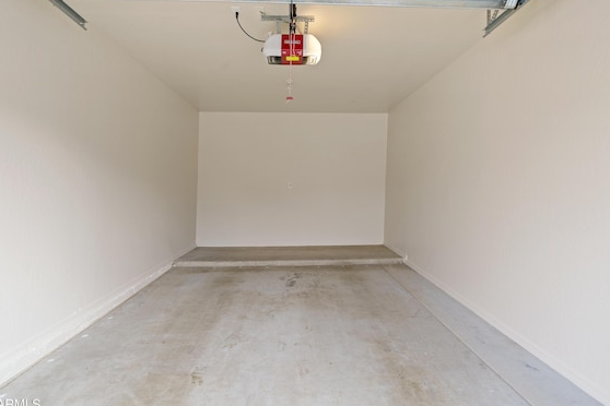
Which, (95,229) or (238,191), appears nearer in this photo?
(95,229)

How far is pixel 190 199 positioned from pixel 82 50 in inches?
122

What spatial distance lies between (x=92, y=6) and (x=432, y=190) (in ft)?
11.8

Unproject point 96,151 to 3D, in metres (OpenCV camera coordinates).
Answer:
(-1.74, -0.44, 2.73)

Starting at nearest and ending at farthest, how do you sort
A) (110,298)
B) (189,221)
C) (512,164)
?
(512,164), (110,298), (189,221)

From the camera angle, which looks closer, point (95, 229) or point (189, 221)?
point (95, 229)

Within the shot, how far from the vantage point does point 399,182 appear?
5.02 meters

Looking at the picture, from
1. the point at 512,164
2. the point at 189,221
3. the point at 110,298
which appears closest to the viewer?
the point at 512,164

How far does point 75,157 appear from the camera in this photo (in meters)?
2.48

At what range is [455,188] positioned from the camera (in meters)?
3.21

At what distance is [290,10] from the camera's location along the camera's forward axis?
2.11m

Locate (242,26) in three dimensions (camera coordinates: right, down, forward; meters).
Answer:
(-0.50, -1.40, 2.52)

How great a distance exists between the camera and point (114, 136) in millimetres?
2977

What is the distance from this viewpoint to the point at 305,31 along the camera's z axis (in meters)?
2.51

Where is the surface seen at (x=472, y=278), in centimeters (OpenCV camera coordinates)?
(151, 68, 290)

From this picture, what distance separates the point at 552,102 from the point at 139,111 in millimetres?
3638

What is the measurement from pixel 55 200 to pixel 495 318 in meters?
3.39

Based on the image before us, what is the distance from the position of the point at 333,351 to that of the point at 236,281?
1931 mm

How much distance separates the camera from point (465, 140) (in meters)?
3.02

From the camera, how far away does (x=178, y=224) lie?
4.84 meters

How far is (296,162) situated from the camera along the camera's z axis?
227 inches

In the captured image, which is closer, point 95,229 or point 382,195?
point 95,229

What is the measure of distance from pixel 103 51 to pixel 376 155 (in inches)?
170
